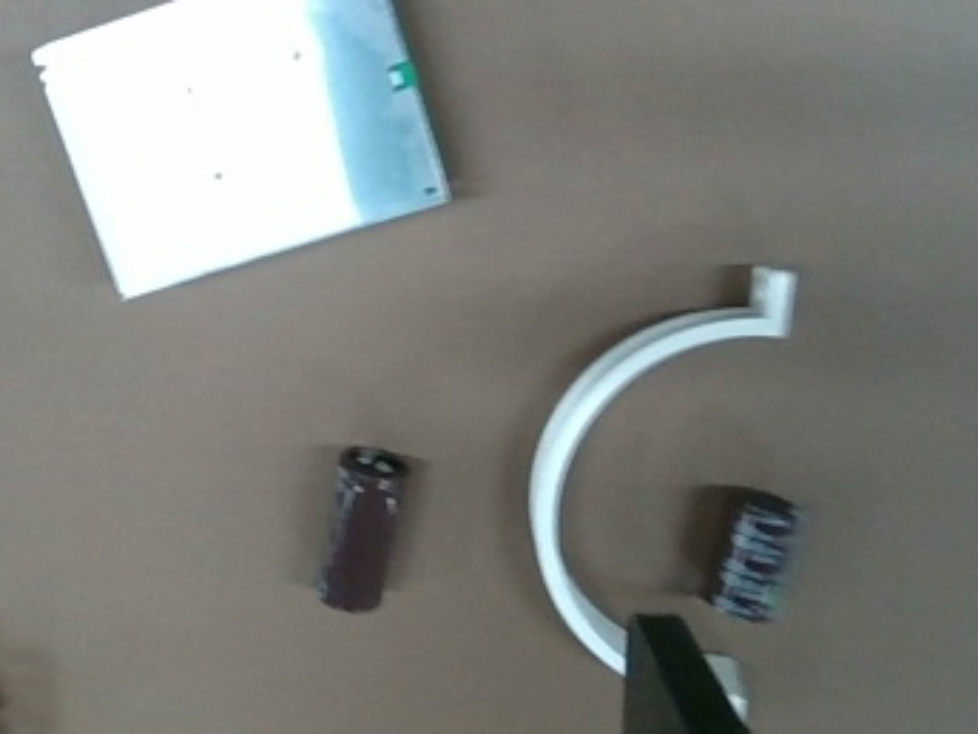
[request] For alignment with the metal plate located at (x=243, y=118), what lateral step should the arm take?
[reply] left 3.7cm
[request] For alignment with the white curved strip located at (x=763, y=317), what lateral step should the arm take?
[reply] right 16.0cm
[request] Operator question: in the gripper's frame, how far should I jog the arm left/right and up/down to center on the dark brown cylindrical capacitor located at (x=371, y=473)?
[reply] right 1.0cm / down 4.9cm
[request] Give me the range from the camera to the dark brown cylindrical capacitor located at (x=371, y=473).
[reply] about 44.4cm
